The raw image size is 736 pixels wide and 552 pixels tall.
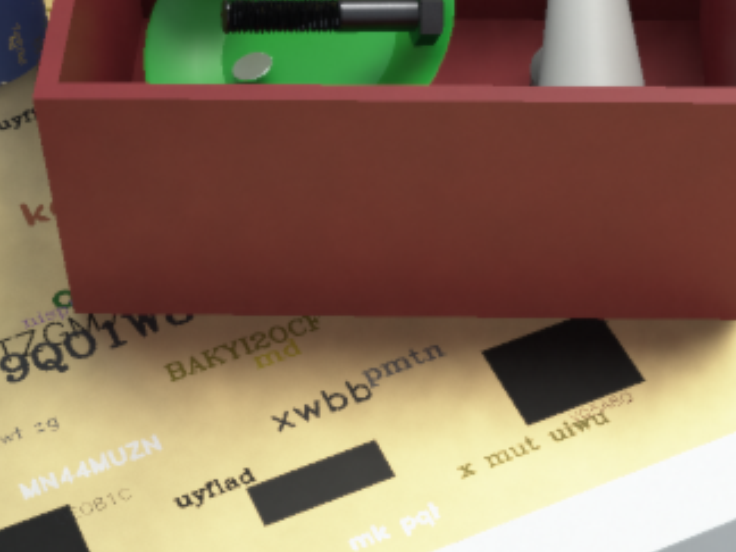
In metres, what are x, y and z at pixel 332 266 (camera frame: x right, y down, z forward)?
(-0.019, -0.005, 1.268)

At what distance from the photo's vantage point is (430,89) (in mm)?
1175

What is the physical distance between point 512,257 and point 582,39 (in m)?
0.153

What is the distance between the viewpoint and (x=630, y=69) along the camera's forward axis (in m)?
1.324

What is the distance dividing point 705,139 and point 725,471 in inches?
27.61

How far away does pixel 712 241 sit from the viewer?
4.067ft

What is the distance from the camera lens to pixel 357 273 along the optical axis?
127.1 cm

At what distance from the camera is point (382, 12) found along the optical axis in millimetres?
1259

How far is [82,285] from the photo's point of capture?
4.227 feet

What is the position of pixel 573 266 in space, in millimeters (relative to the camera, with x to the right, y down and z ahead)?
(113, -5, 1259)

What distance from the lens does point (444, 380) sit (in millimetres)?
1265

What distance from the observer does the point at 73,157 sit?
1.212 m
